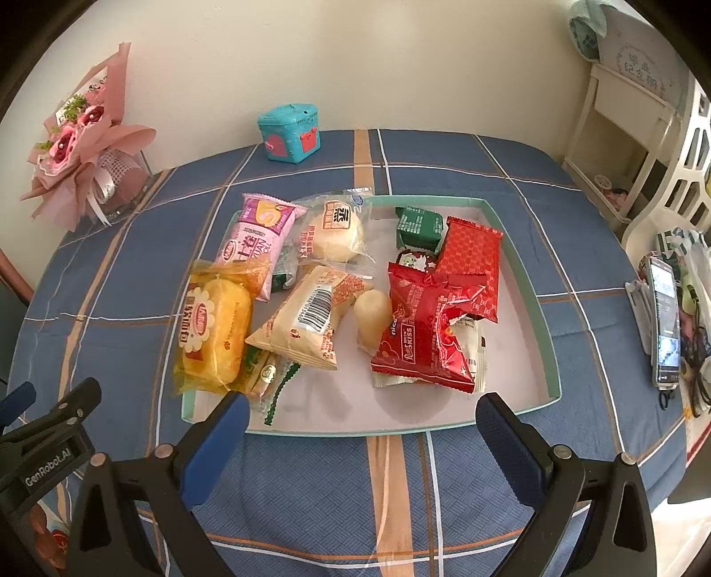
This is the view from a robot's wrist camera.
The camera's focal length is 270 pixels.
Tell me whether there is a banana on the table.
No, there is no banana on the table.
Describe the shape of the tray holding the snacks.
The tray is roughly rectangular with rounded corners.
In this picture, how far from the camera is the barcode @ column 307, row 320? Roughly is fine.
~18 cm.
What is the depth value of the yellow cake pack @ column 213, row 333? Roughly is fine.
~15 cm.
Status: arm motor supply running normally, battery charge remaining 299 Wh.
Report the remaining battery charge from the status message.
The remaining battery charge is 299 Wh.
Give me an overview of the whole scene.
A table with a blue striped cloth holds a shallow tray full of packaged snacks in yellow, pink, red and other colours. A small blue container and a pink wrapped bouquet sit toward the back, and a phone and white shelving are at the right. Dark gripper jaws with blue pads reach in from the bottom of the view.
